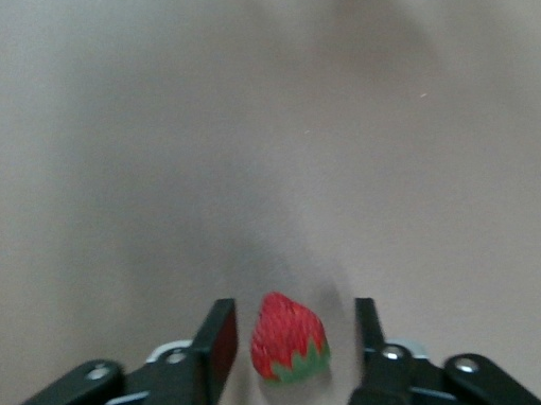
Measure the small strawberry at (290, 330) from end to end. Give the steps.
True size: about 3.2 cm
Edge pixels: (290, 299), (290, 382)
Size in the image = 382 - 299 = 83 px
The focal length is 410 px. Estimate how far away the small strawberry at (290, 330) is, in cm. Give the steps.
Distance = focal length * true size / size in the image = 410 * 3.2 / 83 = 15.8 cm
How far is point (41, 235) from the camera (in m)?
0.197
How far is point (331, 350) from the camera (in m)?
0.181
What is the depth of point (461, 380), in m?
0.108
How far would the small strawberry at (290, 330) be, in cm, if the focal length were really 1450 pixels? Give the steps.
Distance = focal length * true size / size in the image = 1450 * 3.2 / 83 = 55.9 cm
